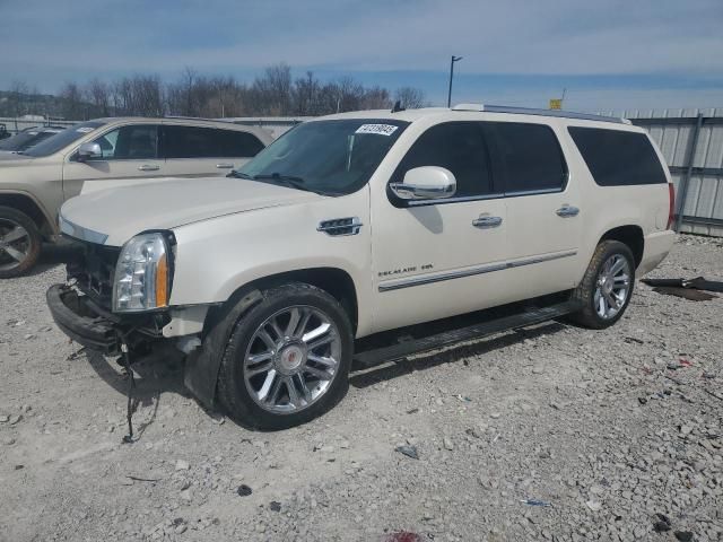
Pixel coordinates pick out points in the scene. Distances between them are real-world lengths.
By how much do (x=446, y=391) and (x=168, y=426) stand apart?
1.86 m

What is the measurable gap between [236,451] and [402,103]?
296 centimetres

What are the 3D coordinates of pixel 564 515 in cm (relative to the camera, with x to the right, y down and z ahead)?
(98, 118, 275)

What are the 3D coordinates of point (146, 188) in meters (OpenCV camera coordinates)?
(-1.54, -0.59, 4.08)

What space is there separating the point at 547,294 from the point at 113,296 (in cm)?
346

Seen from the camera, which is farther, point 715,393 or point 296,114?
point 296,114

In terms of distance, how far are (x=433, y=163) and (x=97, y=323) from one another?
2.34 metres

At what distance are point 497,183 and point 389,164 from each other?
3.24 feet

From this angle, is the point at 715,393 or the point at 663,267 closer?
the point at 715,393

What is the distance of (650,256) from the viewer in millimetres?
5629

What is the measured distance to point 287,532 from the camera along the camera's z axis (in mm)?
2588

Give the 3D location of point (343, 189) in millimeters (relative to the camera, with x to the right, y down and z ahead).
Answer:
(-111, -518, 3602)

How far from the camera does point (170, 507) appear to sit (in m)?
2.73

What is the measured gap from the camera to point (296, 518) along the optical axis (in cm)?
268

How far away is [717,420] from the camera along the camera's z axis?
12.3ft

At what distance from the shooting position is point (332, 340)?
11.5 feet

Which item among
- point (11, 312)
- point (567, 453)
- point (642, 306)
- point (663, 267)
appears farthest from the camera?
point (663, 267)

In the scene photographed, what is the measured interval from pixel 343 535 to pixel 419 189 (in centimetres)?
197

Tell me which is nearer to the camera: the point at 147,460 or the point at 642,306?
the point at 147,460

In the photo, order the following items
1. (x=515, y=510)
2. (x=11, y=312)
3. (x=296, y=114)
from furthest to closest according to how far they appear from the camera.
(x=296, y=114) > (x=11, y=312) > (x=515, y=510)

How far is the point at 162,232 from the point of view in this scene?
2.96 metres

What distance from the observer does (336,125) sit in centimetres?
440

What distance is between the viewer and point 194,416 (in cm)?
355
